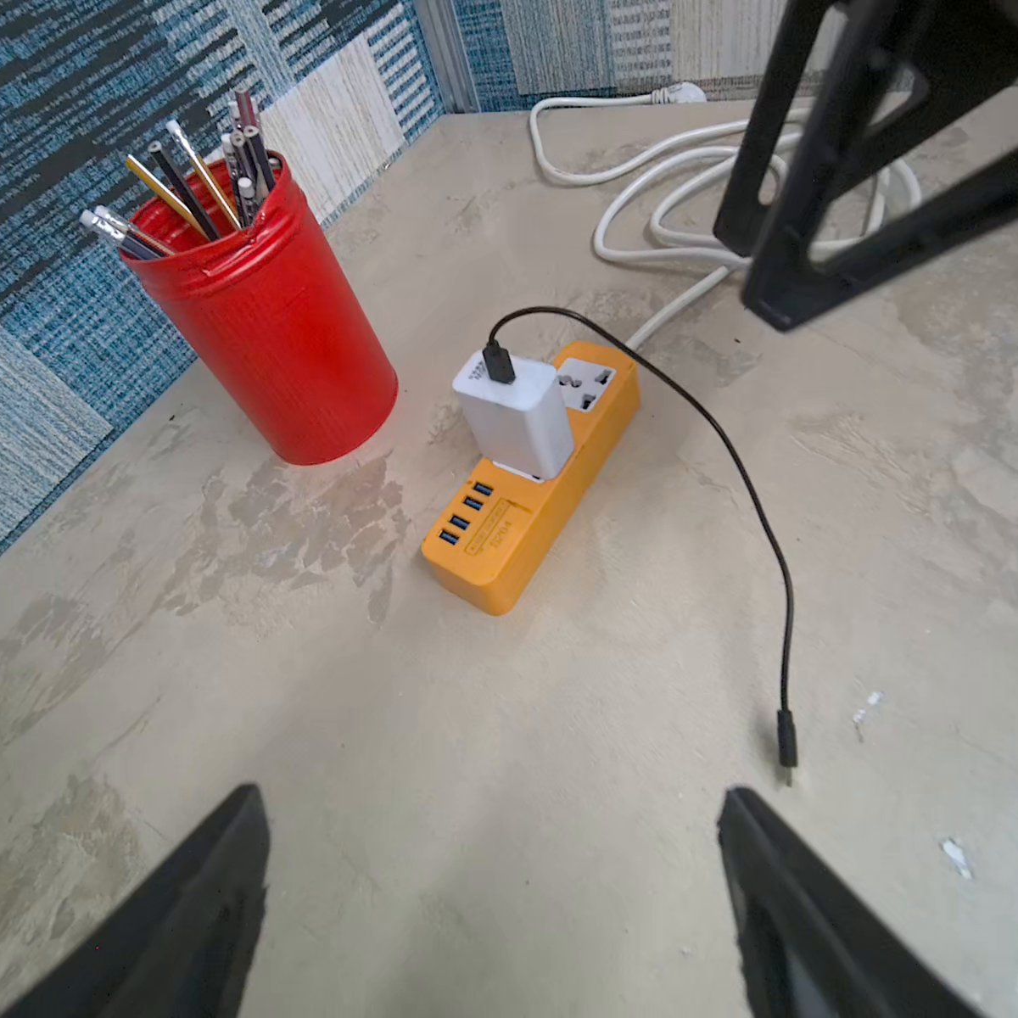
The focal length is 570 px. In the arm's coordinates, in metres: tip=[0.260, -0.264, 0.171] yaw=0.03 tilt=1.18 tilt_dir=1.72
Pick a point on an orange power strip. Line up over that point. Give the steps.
Orange power strip: at (506, 547)
Spot straight below the gripper: (625, 916)
Gap right in the image ≈ -0.034 m
Gap up in the image ≈ 0.138 m
Image right, in the arm's axes = (cos(yaw), sin(yaw)) = (cos(0.03), sin(0.03)) = (1.000, 0.030)
Image up, in the arm's axes = (-sin(yaw), cos(yaw)) = (-0.030, 1.000)
Move = gap right · image right + gap up · image up = -0.034 · (1.000, 0.030) + 0.138 · (-0.030, 1.000) = (-0.038, 0.137) m
Goal = tip + move = (0.260, -0.264) + (-0.038, 0.137) = (0.222, -0.127) m
Length of the move = √((-0.038)² + 0.137²) = 0.142 m
Lined up before moving (within 0.02 m)? 0.142 ≥ 0.02, so no
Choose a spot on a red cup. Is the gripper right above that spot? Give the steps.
Red cup: at (260, 325)
Spot straight below the gripper: (625, 916)
Gap right in the image ≈ -0.152 m
Gap up in the image ≈ 0.253 m
Image right, in the arm's axes = (cos(yaw), sin(yaw)) = (cos(0.03), sin(0.03)) = (1.000, 0.030)
Image up, in the arm's axes = (-sin(yaw), cos(yaw)) = (-0.030, 1.000)
Move = gap right · image right + gap up · image up = -0.152 · (1.000, 0.030) + 0.253 · (-0.030, 1.000) = (-0.160, 0.248) m
Goal = tip + move = (0.260, -0.264) + (-0.160, 0.248) = (0.100, -0.016) m
Length of the move = √((-0.160)² + 0.248²) = 0.295 m
Lined up (within 0.02 m)? 0.295 ≥ 0.02, so no
